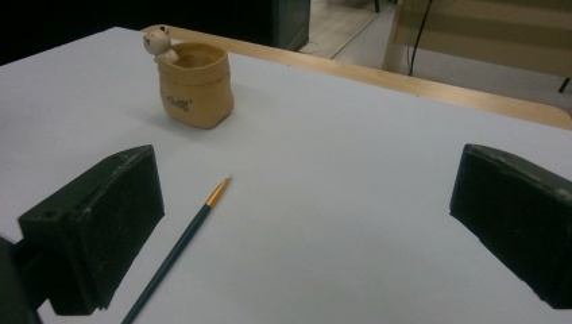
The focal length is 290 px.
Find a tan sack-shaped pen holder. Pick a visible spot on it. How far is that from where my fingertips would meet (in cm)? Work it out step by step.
Where the fingertips would meet: at (308, 178), depth ≈ 11.2 cm
Tan sack-shaped pen holder: at (197, 99), depth ≈ 31.6 cm
Ahead = object depth - fingertip depth = 31.6 - 11.2 = 20.4 cm
Right of the fingertips ≈ -10.4 cm
Down from the fingertips ≈ -7.4 cm
Distance = √(ahead² + right² + down²) = √(20.4² + (-10.4)² + (-7.4)²) = 24.1 cm
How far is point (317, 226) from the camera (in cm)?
24.7
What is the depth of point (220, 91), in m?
0.326
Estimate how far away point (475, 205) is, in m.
0.082
